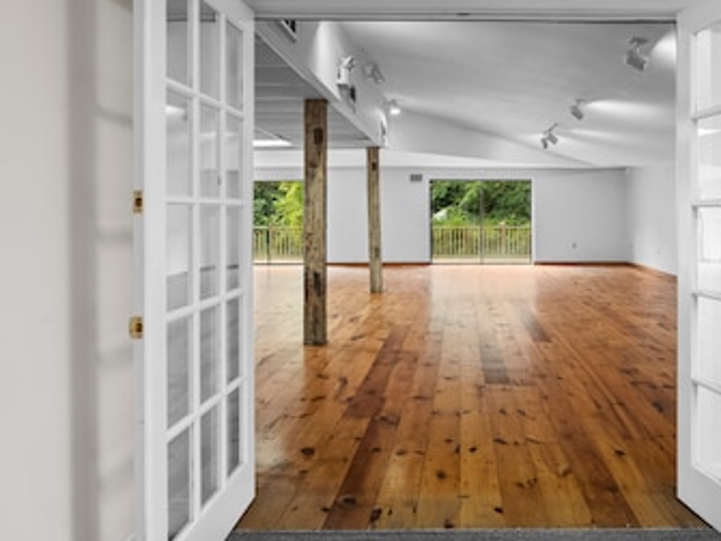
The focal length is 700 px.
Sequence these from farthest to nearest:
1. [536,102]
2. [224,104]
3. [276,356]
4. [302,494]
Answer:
[536,102]
[276,356]
[302,494]
[224,104]

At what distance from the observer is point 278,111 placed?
6.36 metres

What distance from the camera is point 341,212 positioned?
13666 mm

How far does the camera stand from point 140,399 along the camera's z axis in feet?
5.96

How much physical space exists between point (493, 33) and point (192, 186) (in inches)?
145

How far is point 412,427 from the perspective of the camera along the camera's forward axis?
3631 mm

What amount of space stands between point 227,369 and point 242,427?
30 cm

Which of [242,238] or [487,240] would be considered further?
[487,240]

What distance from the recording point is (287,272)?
12.6 metres

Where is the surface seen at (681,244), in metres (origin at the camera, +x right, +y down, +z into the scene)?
(1.18, -0.09, 2.41)

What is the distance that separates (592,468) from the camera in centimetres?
292

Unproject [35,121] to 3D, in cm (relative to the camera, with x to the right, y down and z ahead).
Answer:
(-74, -35, 173)

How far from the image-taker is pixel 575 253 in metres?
13.5

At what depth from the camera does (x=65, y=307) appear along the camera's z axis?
1883 mm

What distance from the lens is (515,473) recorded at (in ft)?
9.61

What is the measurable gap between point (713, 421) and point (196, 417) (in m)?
1.75

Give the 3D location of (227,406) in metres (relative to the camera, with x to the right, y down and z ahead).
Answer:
(-0.42, 0.43, 2.42)

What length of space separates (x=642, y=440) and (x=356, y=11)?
233 centimetres

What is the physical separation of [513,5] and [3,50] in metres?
1.58

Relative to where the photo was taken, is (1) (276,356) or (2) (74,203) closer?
(2) (74,203)

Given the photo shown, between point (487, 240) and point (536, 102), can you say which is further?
point (487, 240)

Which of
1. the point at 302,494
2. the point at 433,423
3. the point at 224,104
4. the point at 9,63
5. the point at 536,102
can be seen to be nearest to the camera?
the point at 9,63

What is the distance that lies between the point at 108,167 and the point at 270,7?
0.92 metres
